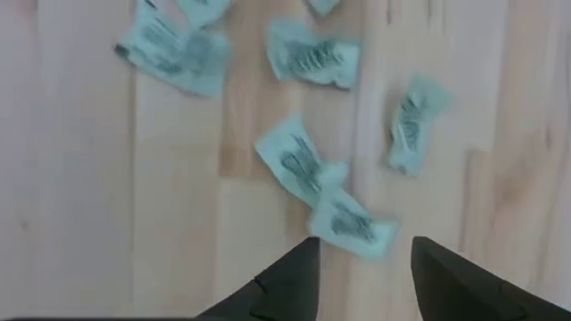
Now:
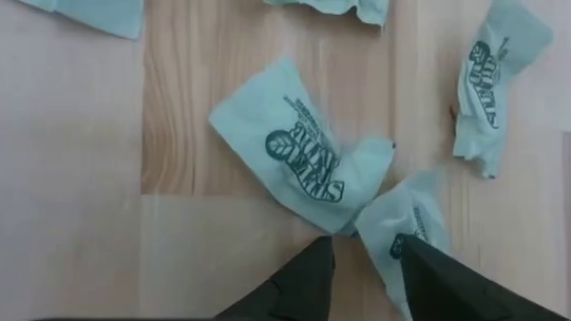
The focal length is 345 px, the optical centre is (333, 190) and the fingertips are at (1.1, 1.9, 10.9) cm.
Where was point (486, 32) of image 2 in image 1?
[411, 93]
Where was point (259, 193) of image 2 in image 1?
[277, 185]
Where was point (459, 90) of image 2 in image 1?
[393, 126]
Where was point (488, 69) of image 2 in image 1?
[413, 114]
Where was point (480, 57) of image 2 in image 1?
[408, 107]
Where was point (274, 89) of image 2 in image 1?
[287, 132]
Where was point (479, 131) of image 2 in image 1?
[403, 152]
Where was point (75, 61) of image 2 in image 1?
[189, 111]
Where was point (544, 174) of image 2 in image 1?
[449, 175]
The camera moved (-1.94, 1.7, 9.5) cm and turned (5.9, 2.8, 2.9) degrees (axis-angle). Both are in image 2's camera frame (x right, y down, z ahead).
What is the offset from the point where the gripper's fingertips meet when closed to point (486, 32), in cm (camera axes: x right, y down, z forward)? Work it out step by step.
Match in image 1: (411, 93)
Lens distortion: small
Without the rotation = (411, 93) rotated by (-5.9, -2.8, -2.9) degrees = (388, 128)
Shift in x = 388 − 486 = -98 px
Pixels from centre = 388 − 333 = 55 px
Depth = (focal length × move right − pixels from centre × move ahead) ÷ shift = (345 × (-1.94) − 55 × 9.5) ÷ (-98) = (-669.3 − 522.5) ÷ (-98) = -1191.8 ÷ (-98) = 12.2 cm
Right of the camera = (x − centre x) × depth ÷ focal length = (486 − 333) × 12.2 ÷ 345 = 5.4 cm
Down from the camera = (y − centre y) × depth ÷ focal length = (32 − 190) × 12.2 ÷ 345 = -5.6 cm
From the fingertips = (right, down, depth) − fingertips = (5.4, -5.6, 12.2) − (1.1, 1.9, 10.9) = (4.3, -7.5, 1.3) cm
Between the fingers? no
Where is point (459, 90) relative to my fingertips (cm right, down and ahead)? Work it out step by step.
Match in image 1: (393, 126)
Lens distortion: small
Without the rotation = (393, 126) rotated by (-5.9, -2.8, -2.9) degrees = (373, 160)
Shift in x = 373 − 459 = -86 px
Pixels from centre = 373 − 333 = 40 px
Depth = (focal length × move right − pixels from centre × move ahead) ÷ shift = (345 × (-1.94) − 40 × 9.5) ÷ (-86) = (-669.3 − 380) ÷ (-86) = -1049.3 ÷ (-86) = 12.2 cm
Right of the camera = (x − centre x) × depth ÷ focal length = (459 − 333) × 12.2 ÷ 345 = 4.5 cm
Down from the camera = (y − centre y) × depth ÷ focal length = (90 − 190) × 12.2 ÷ 345 = -3.5 cm
From the fingertips = (right, down, depth) − fingertips = (4.5, -3.5, 12.2) − (1.1, 1.9, 10.9) = (3.4, -5.4, 1.3) cm
Between the fingers? no
